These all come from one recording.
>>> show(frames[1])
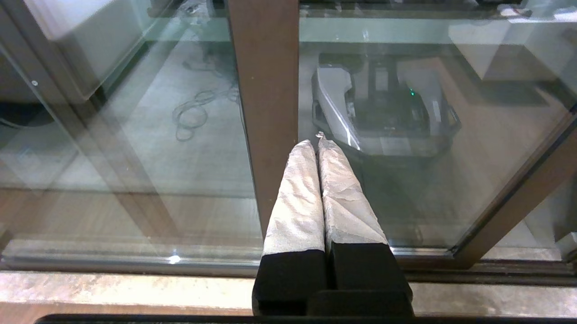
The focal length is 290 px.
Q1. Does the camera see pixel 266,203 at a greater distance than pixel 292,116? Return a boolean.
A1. True

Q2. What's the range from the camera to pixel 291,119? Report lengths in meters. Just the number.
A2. 0.293

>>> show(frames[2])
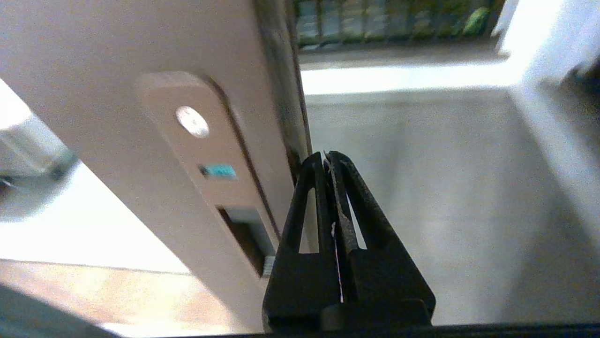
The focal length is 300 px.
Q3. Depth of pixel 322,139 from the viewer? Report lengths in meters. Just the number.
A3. 1.649

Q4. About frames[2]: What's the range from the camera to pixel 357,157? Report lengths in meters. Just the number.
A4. 1.504

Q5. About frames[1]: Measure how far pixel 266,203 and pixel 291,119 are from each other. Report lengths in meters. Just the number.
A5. 0.162

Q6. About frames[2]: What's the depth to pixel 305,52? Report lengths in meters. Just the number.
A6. 1.841

